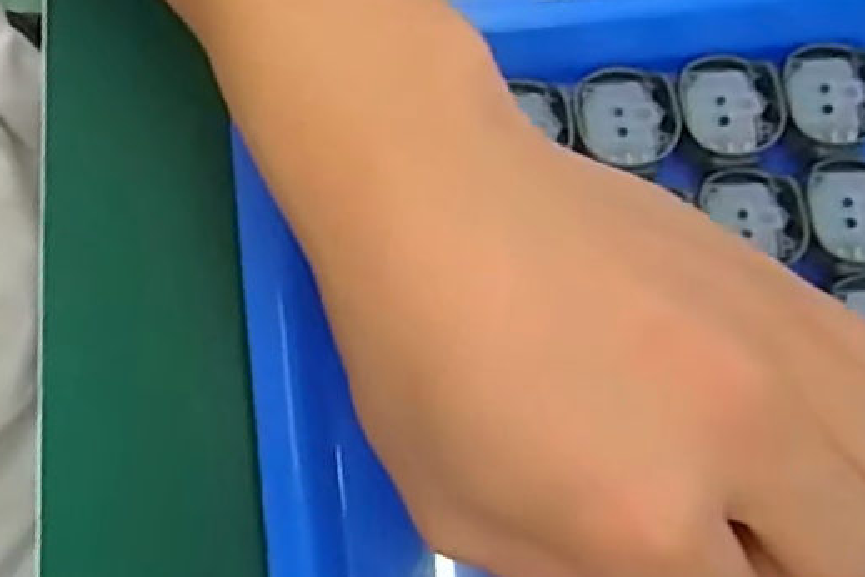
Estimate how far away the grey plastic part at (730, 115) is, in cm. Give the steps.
Opposite edges: (680, 108), (783, 108)
True size ≈ 2.6 cm
Size in the image = 783 − 680 = 103 px
Focal length ≈ 1080 px
Distance from the camera = focal length × true size / size in the image = 1080 × 2.6 / 103 = 27.3 cm
